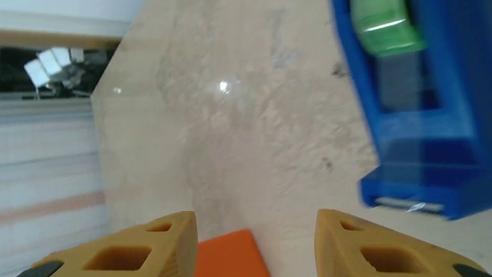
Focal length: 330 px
Prompt: Which object has the smaller distance to the gripper's fingertips, the paper at (235, 271) or the green roll?
A: the green roll B: the paper
Response: A

Prompt: Right or left? Which way must the tape dispenser be moved for it to appear horizontally centred in the photo?
A: left B: right
Response: A

Prompt: On the screen, to get to the green roll, which vertical direction does the tape dispenser need to take?
A: up B: down
Response: A

Prompt: The paper at (235, 271) is where the tape dispenser needs to go. Does it have to move closer to the camera or farther from the camera?
A: farther B: closer
Response: A

